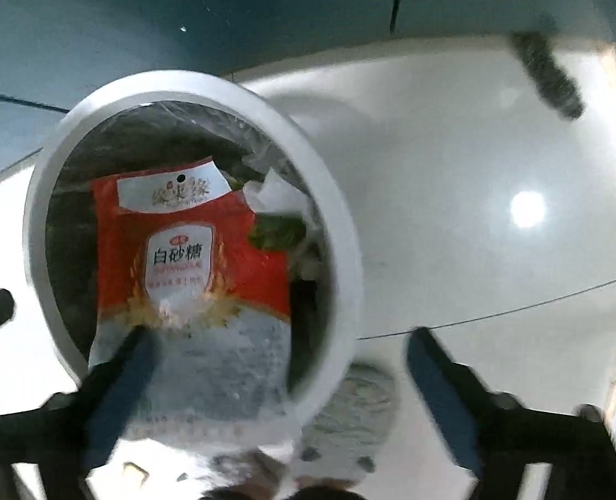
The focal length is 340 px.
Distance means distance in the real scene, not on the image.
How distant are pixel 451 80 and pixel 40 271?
0.477m

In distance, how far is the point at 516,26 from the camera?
0.897ft

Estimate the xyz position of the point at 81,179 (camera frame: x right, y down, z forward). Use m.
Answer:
(-0.173, -0.053, 0.216)

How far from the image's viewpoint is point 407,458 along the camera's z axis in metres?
0.455

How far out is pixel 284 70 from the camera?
0.368 metres

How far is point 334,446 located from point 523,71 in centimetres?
58.5

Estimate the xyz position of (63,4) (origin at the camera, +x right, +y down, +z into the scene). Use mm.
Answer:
(-147, -152, 128)

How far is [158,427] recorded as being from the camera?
18.3 centimetres

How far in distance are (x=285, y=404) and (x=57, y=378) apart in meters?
0.635

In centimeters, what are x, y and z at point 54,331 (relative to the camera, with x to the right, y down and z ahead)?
(-19.9, 6.8, 21.2)

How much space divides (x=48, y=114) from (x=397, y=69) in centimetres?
42.1

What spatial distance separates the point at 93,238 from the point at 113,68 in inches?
6.30

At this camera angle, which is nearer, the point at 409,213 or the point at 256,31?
the point at 256,31

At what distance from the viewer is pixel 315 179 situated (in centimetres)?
15.1

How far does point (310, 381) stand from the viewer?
0.172 m

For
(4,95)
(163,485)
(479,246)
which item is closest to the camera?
(4,95)

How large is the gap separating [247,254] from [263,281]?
0.066 feet

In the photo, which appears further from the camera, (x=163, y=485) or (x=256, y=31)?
(x=163, y=485)

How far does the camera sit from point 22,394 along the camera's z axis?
569mm

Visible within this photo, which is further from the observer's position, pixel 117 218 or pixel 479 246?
pixel 479 246

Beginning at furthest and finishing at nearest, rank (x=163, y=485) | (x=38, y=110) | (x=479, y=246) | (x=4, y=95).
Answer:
(x=163, y=485) → (x=479, y=246) → (x=38, y=110) → (x=4, y=95)

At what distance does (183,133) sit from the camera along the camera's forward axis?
21.5cm

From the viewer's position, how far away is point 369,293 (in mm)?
422
